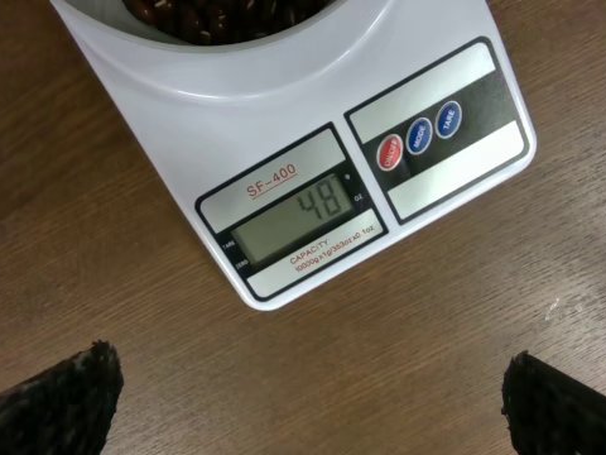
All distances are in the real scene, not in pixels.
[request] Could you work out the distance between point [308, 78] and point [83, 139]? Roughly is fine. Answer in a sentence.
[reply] Point [83, 139] lies at a distance from point [308, 78] of about 0.11 m.
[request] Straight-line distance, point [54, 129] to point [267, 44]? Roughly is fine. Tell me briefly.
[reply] Straight-line distance, point [54, 129] to point [267, 44]: 0.12 m.
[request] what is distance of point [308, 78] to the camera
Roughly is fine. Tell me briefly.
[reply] Measured from the camera, point [308, 78] is 0.16 m away.
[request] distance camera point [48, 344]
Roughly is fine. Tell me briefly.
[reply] Along the camera's viewing axis, point [48, 344] is 0.21 m out.
